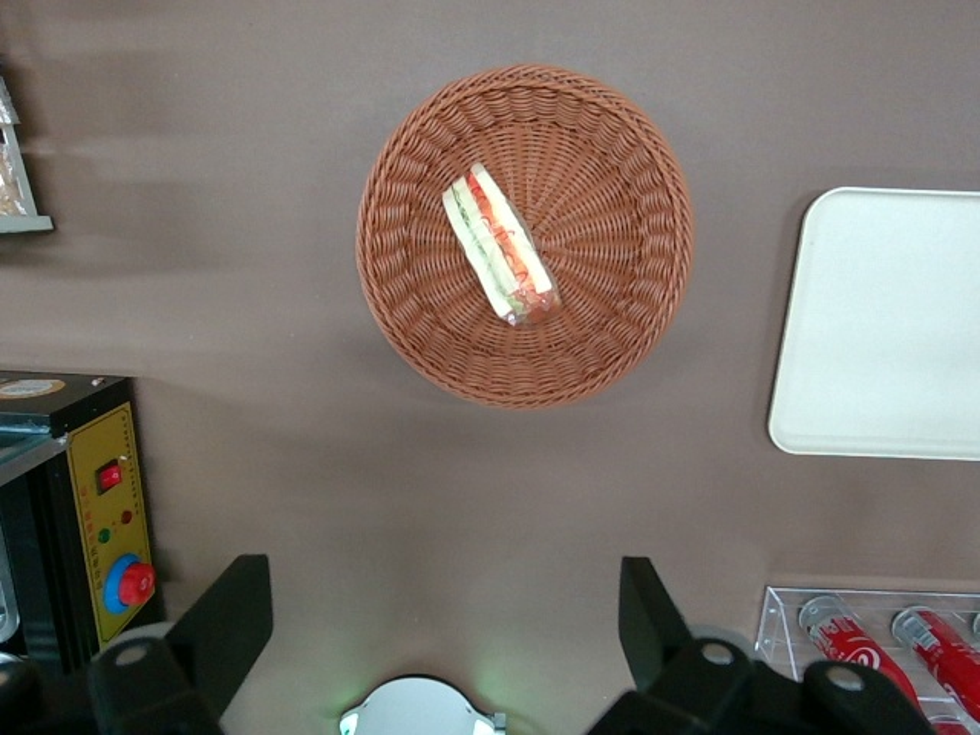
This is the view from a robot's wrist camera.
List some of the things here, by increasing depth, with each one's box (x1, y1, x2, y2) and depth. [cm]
1. wrapped sandwich: [443, 164, 560, 326]; 48.5 cm
2. black yellow machine: [0, 372, 164, 675]; 54.1 cm
3. round wicker basket: [357, 66, 694, 409]; 54.2 cm
4. white rectangular tray: [769, 188, 980, 459]; 59.2 cm
5. red soda can: [891, 606, 980, 720]; 61.1 cm
6. red soda can: [799, 596, 919, 706]; 64.8 cm
7. clear plastic bin: [755, 586, 980, 735]; 68.9 cm

